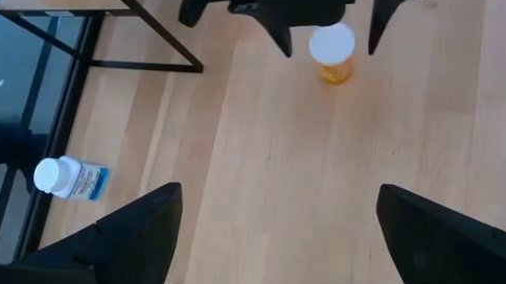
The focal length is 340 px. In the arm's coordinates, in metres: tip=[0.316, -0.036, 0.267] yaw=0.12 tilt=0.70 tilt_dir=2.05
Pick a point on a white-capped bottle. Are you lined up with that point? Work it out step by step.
White-capped bottle: at (72, 179)
Going straight down, the gripper lands at: (333, 235)
Error right in the picture ≈ -0.306 m
Error up in the picture ≈ 0.069 m
Picture right, in the arm's axes = (cos(yaw), sin(yaw)) = (cos(0.12), sin(0.12)) = (0.993, 0.120)
Picture up, in the arm's axes = (-sin(yaw), cos(yaw)) = (-0.120, 0.993)
Move = error right × picture right + error up × picture up = -0.306 × (0.993, 0.120) + 0.069 × (-0.120, 0.993) = (-0.312, 0.032) m
Goal = tip + move = (0.316, -0.036) + (-0.312, 0.032) = (0.004, -0.004) m
Distance to move = √((-0.312)² + 0.032²) = 0.314 m
Lined up (within 0.02 m)? 0.314 ≥ 0.02, so no
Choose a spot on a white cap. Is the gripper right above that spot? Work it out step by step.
White cap: at (332, 38)
Going straight down, the gripper lands at: (333, 235)
Error right in the picture ≈ 0.019 m
Error up in the picture ≈ 0.190 m
Picture right, in the arm's axes = (cos(yaw), sin(yaw)) = (cos(0.12), sin(0.12)) = (0.993, 0.120)
Picture up, in the arm's axes = (-sin(yaw), cos(yaw)) = (-0.120, 0.993)
Move = error right × picture right + error up × picture up = 0.019 × (0.993, 0.120) + 0.190 × (-0.120, 0.993) = (-0.004, 0.191) m
Goal = tip + move = (0.316, -0.036) + (-0.004, 0.191) = (0.312, 0.155) m
Distance to move = √((-0.004)² + 0.191²) = 0.191 m
Lined up (within 0.02 m)? 0.191 ≥ 0.02, so no
